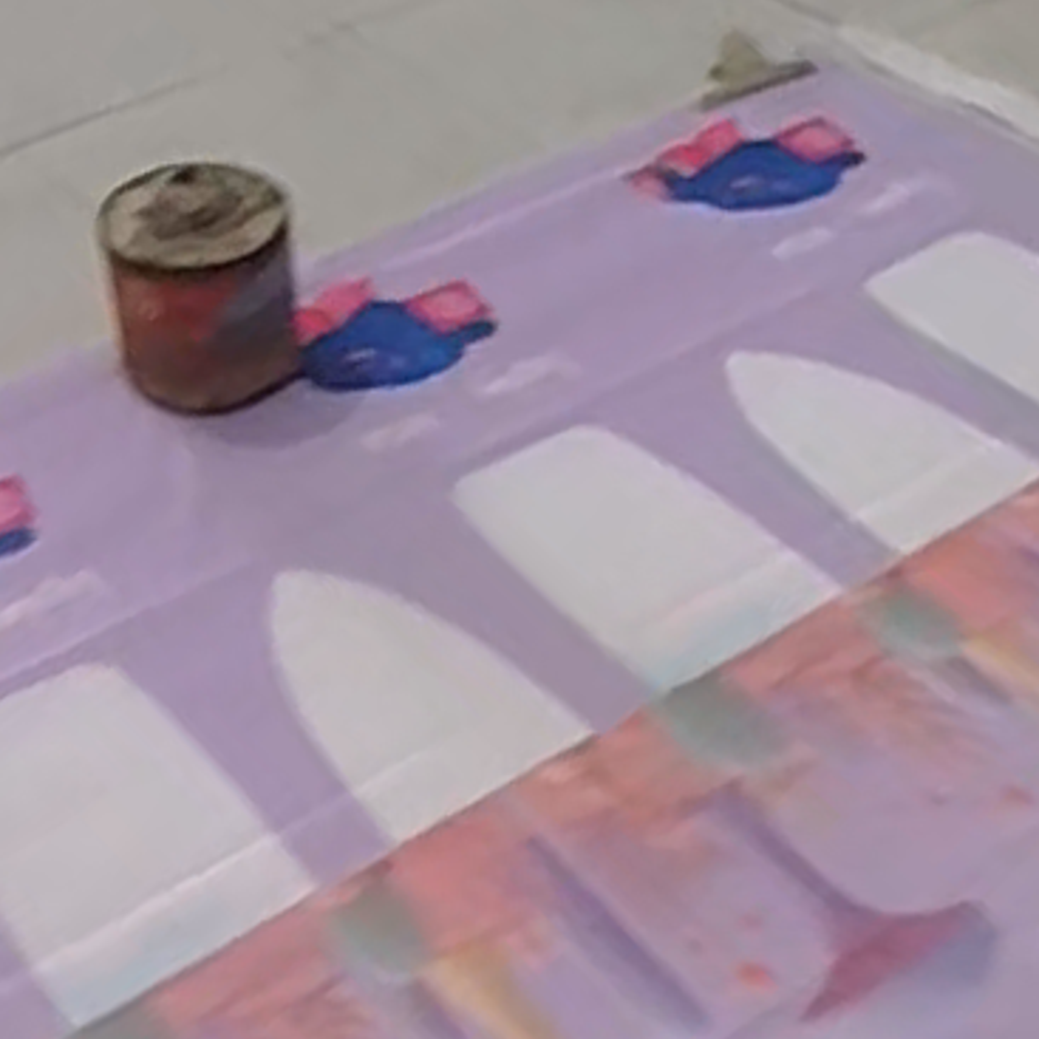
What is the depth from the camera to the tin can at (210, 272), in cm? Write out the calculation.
Edges: (197, 159), (197, 417)
Actual span across the view ≈ 21.1 cm
Span in the image = 417 - 159 = 258 px
Focal length ≈ 1740 px
Distance from the camera = focal length · actual span / span in the image = 1740 · 21.1 / 258 = 142.3 cm
